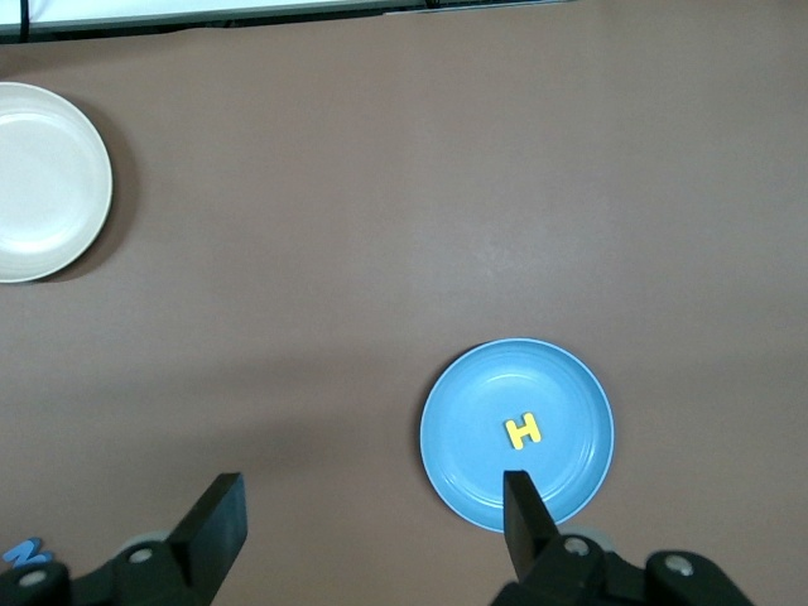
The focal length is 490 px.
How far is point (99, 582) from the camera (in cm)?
10.3
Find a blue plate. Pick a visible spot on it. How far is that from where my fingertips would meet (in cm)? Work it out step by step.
Where the fingertips would meet: pixel (374, 483), depth ~ 16.4 cm
Blue plate: pixel (518, 403), depth ~ 51.1 cm
Ahead = object depth - fingertip depth = 51.1 - 16.4 = 34.7 cm
Right of the fingertips ~ 12.7 cm
Down from the fingertips ~ 4.3 cm
Total distance = sqrt(ahead**2 + right**2 + down**2) = sqrt(34.7**2 + 12.7**2 + 4.3**2) = 37.2 cm
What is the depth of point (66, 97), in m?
0.51
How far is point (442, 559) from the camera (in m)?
0.51
